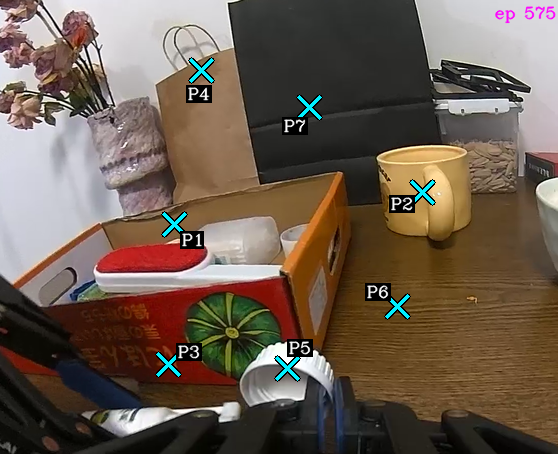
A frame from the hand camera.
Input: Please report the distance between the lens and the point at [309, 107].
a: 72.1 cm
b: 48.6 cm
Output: b
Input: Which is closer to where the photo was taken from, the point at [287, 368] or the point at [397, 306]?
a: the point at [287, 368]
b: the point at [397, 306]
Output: a
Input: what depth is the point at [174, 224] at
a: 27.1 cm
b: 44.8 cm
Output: b
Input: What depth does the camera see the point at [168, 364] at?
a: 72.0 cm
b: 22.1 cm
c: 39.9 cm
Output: b
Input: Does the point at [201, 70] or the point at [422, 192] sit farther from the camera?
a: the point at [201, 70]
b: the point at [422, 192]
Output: a
